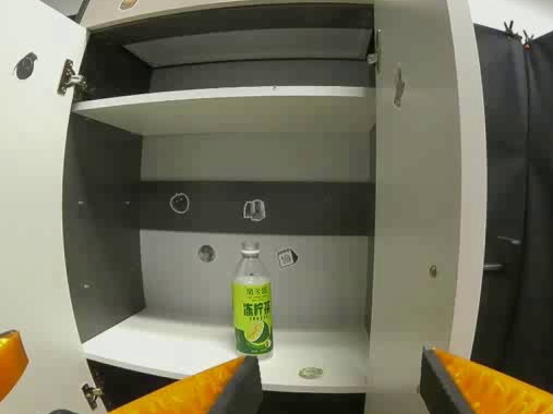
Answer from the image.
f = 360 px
Q: Depth to point (x=481, y=391), please.
[A] 54 mm
[B] 238 mm
[C] 89 mm
[D] 146 mm
A: [C] 89 mm
Q: In this picture, how far from the camera is the bottle at pixel (x=252, y=302)?
[A] 927 mm
[B] 530 mm
A: [B] 530 mm
Q: Find which of point (x=518, y=283) and point (x=106, y=234) lies farther from the camera.
[A] point (x=518, y=283)
[B] point (x=106, y=234)
A: [A] point (x=518, y=283)
